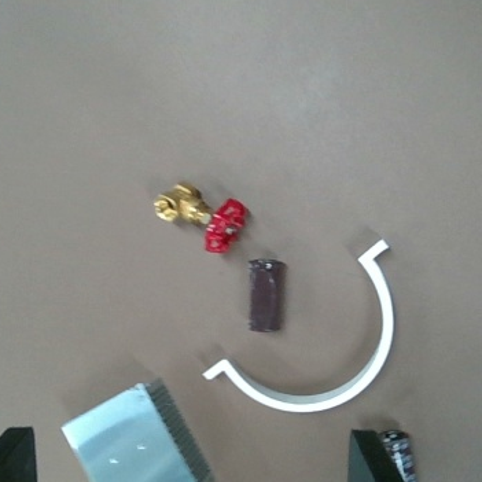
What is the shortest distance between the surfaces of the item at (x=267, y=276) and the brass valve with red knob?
0.022 m
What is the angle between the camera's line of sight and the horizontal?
77°
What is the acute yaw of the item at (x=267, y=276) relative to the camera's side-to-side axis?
90°
